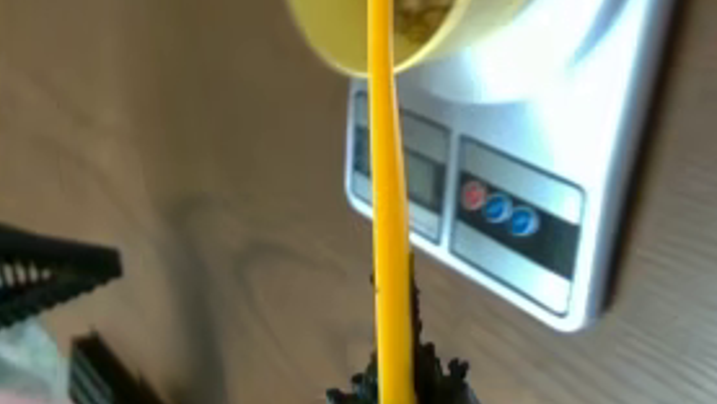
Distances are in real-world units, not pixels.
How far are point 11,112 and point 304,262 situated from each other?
55.9cm

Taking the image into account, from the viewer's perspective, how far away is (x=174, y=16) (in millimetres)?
596

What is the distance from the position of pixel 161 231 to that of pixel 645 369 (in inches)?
16.32

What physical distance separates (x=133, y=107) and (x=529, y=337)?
0.417 meters

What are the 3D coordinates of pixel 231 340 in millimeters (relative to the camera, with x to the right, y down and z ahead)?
(-84, 92, 568)

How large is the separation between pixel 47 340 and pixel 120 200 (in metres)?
0.255

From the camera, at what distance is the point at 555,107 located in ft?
1.005

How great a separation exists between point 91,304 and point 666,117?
1.991ft

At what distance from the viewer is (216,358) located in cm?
58.7

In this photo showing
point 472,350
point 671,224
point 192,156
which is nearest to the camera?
point 671,224

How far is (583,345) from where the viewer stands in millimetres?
337

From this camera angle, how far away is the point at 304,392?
50.4 centimetres

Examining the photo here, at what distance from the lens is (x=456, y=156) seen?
35.4cm

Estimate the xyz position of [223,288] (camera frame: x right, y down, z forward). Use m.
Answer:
(-0.089, 0.057, 0.569)

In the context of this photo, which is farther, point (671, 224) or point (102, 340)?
point (102, 340)

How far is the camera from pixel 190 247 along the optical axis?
23.86 inches

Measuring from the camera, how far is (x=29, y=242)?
349mm

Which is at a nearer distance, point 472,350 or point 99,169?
point 472,350

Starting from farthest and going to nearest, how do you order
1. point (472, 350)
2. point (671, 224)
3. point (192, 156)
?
point (192, 156) → point (472, 350) → point (671, 224)

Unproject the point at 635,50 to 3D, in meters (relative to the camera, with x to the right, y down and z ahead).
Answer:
(0.094, -0.052, 0.281)

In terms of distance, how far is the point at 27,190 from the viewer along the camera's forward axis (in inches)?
35.18

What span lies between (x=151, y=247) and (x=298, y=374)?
208mm
